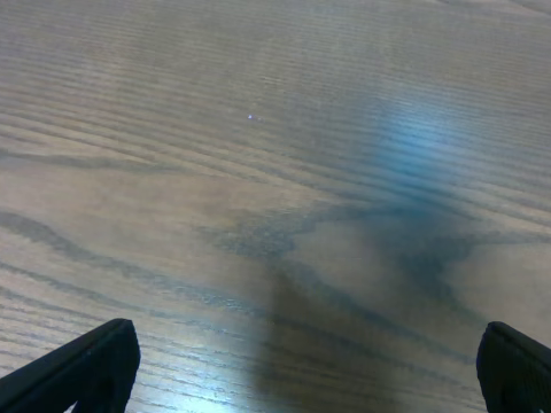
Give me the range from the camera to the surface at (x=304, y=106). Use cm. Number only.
25.3
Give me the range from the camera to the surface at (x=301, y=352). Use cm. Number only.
19.5
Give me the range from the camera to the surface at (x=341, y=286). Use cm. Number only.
20.6
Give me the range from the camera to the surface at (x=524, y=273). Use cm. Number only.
19.9
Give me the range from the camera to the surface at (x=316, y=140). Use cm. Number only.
24.2
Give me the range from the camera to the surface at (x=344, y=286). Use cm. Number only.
20.6
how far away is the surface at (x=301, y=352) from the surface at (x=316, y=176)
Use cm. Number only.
10.4
